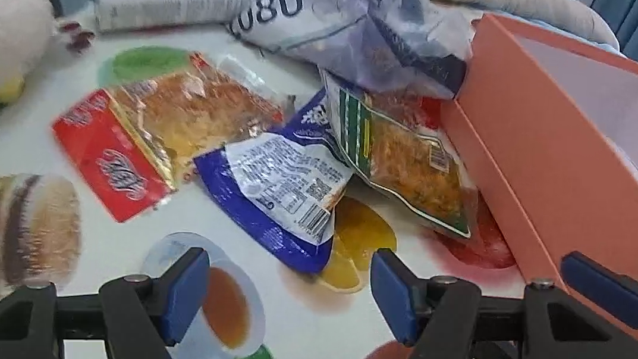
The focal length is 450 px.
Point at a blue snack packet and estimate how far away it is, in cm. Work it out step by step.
Pixel: (280, 181)
Opposite edges: (239, 224), (347, 166)
Size in pixels = √((347 − 239)² + (224 − 166)²) = 123 px
Actual size ≈ 7.8 cm
Distance from the camera = focal length × actual size ÷ size in pixels = 450 × 7.8 ÷ 123 = 28.5 cm
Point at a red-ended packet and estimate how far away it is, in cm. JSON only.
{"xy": [91, 136], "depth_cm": 28.3}
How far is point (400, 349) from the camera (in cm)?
23.1
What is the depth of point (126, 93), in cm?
30.2
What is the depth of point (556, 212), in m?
0.264
